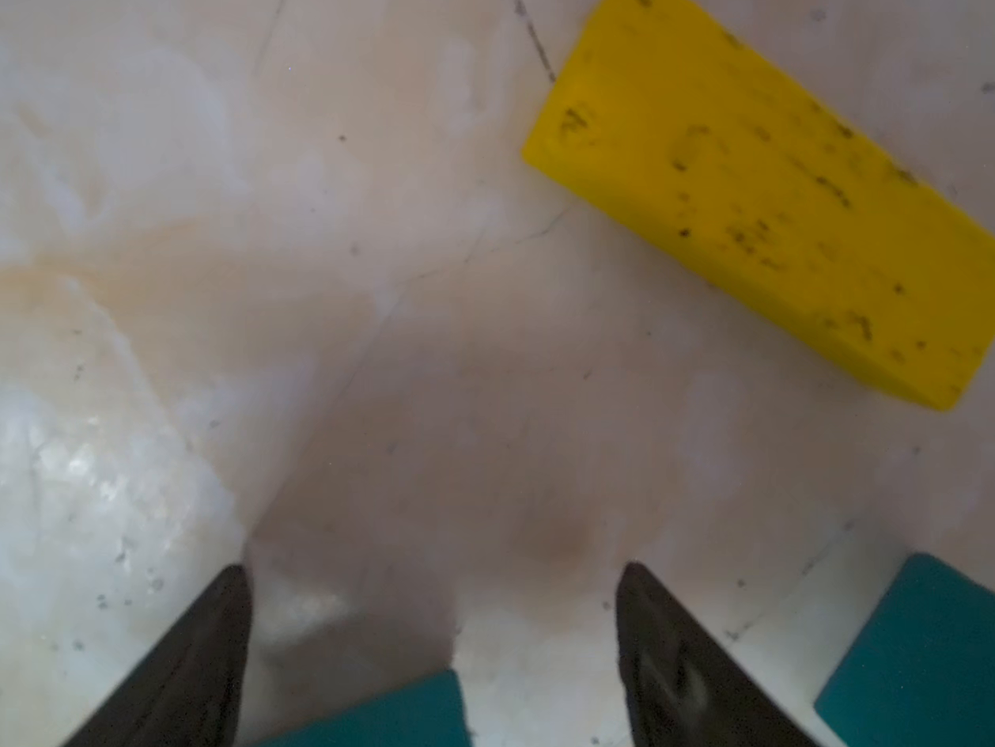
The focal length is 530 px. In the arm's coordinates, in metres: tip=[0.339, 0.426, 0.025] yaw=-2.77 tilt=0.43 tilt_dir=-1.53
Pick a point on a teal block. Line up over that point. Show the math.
Teal block: pixel (954, 696)
Going straight down, the gripper lands at: (421, 575)
Error right in the picture ≈ 0.102 m
Error up in the picture ≈ -0.019 m
Picture right, in the arm's axes = (cos(yaw), sin(yaw)) = (cos(-2.77), sin(-2.77)) = (-0.932, -0.363)
Picture up, in the arm's axes = (-sin(yaw), cos(yaw)) = (0.363, -0.932)
Move = error right × picture right + error up × picture up = 0.102 × (-0.932, -0.363) + (-0.019) × (0.363, -0.932) = (-0.102, -0.019) m
New position = tip + move = (0.339, 0.426) + (-0.102, -0.019) = (0.237, 0.407) m
Distance to move = √((-0.102)² + (-0.019)²) = 0.104 m
Lined up before moving (within 0.02 m)? 0.104 ≥ 0.02, so no
